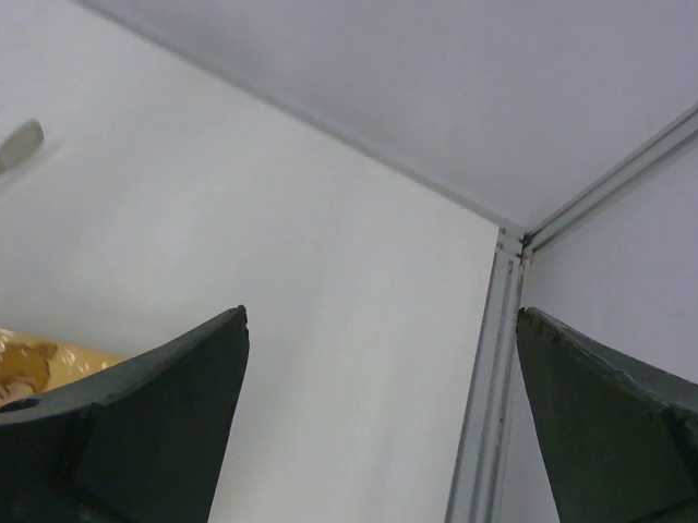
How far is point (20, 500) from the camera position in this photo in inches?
2.46

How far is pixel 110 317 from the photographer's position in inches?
18.55

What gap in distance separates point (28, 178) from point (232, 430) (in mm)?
333

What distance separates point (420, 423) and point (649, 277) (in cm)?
29.8

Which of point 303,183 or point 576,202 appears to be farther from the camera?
point 576,202

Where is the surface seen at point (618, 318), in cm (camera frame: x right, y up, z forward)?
(30.2, -6.4, 50.3)

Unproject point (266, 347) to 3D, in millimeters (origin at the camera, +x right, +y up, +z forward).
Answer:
(-86, -90, 505)

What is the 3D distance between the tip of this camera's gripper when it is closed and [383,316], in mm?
421

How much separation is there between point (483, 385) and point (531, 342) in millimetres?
478

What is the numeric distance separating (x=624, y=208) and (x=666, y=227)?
89 millimetres

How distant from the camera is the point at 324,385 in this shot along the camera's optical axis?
0.51 m

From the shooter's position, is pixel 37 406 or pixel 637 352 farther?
pixel 637 352

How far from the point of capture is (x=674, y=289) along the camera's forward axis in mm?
446

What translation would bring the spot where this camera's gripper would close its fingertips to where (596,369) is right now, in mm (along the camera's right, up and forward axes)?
(39, -4, -60)

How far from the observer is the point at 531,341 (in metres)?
0.13

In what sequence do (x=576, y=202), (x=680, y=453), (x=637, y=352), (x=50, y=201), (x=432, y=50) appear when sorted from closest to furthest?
(x=680, y=453) < (x=637, y=352) < (x=50, y=201) < (x=432, y=50) < (x=576, y=202)

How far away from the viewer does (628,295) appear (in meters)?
0.50

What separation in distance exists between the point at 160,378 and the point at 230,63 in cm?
64.0

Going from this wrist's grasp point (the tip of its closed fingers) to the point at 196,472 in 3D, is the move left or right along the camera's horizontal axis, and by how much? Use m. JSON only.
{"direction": "left", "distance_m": 0.045}

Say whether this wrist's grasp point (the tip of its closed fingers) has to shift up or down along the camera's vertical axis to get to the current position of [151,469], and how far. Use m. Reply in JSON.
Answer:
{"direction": "down", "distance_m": 0.022}

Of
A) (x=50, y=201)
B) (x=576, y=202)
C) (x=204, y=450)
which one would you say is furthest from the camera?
(x=576, y=202)

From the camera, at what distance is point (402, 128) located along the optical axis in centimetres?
65.2

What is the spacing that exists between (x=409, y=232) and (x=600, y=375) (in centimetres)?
55.5

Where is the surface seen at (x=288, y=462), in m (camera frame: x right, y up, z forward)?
(-0.058, -0.195, 0.461)

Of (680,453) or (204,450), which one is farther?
(204,450)

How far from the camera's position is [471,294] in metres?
0.62

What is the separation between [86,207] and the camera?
0.51 meters
